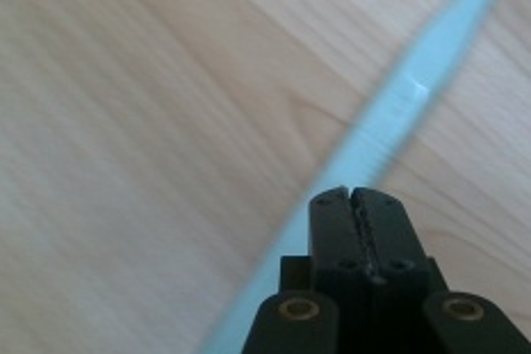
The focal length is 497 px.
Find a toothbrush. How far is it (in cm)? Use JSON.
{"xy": [400, 115], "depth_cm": 12.4}
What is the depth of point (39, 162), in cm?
13.6
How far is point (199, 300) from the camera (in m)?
0.133
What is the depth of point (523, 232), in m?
0.122
